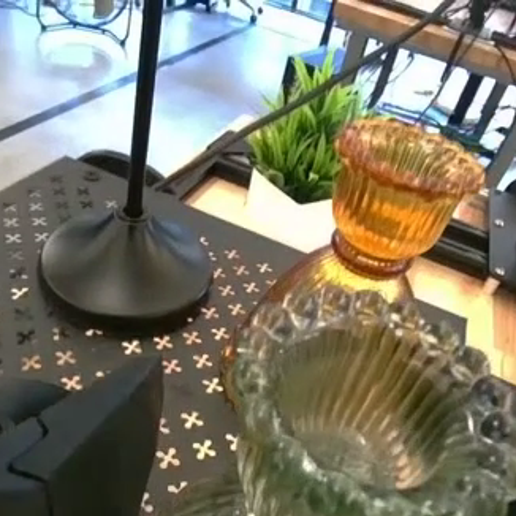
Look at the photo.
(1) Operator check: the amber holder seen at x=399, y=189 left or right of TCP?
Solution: right
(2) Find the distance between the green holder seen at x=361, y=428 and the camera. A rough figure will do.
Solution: 3 in
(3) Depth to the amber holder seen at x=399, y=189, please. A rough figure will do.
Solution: 5 in
